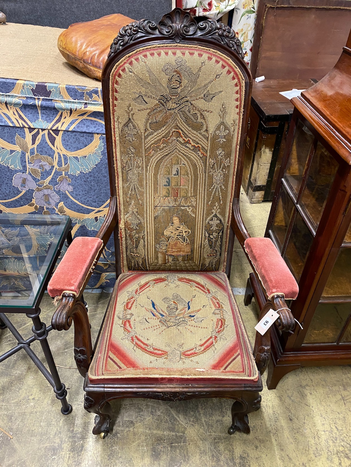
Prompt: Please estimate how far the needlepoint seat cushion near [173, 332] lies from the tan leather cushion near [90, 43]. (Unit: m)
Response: 1.14

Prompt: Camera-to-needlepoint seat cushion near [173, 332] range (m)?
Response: 1.48

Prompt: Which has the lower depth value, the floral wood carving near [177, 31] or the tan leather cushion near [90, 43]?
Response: floral wood carving

